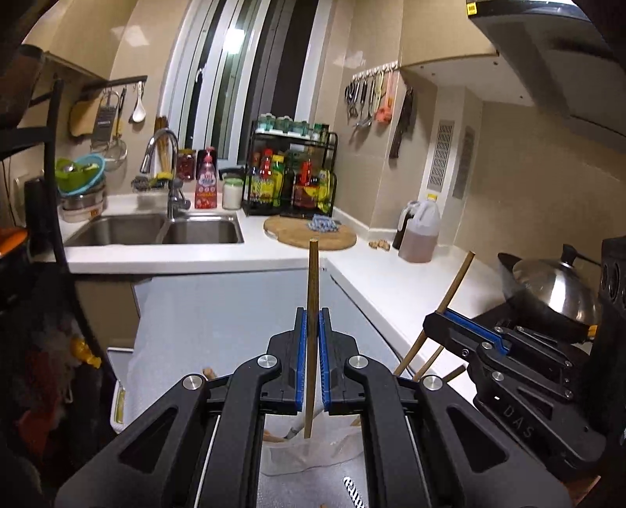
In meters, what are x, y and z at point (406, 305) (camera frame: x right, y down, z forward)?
(0.225, 0.125, 0.540)

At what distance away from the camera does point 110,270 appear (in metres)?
0.484

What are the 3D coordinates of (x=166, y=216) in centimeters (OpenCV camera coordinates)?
(-64.0, -16.5, 90.1)

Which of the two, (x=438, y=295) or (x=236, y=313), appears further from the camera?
(x=438, y=295)

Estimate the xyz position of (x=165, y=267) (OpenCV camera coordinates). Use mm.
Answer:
(-394, 37, 554)

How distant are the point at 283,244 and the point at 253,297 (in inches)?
10.37

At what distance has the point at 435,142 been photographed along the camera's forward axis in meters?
0.802

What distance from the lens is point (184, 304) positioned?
0.486 meters

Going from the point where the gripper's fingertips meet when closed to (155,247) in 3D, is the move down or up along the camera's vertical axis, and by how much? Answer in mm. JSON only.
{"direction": "up", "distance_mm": 54}

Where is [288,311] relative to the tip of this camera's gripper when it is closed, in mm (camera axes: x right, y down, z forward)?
(-55, 97, 405)

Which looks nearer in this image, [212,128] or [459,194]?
[459,194]

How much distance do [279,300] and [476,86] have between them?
995 mm

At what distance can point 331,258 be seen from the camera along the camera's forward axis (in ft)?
2.403

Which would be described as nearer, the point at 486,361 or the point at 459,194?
the point at 486,361

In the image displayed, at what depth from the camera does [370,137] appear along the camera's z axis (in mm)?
858

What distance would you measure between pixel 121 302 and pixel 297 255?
57.2 cm

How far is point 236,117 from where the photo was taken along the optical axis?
1.030 metres

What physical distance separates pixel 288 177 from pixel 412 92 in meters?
0.664

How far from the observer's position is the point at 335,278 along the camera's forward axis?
680mm

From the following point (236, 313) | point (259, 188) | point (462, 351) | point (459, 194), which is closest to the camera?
point (462, 351)

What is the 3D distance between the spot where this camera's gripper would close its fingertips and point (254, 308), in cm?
42.5

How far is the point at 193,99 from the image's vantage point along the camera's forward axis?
3.014 ft

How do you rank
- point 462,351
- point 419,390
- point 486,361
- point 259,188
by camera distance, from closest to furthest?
point 419,390
point 486,361
point 462,351
point 259,188

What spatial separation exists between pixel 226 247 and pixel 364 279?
0.410m

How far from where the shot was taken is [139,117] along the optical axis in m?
0.741

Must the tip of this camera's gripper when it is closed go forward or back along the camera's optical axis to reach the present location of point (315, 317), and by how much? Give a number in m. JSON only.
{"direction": "back", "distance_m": 0.019}

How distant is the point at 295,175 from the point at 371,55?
68.8cm
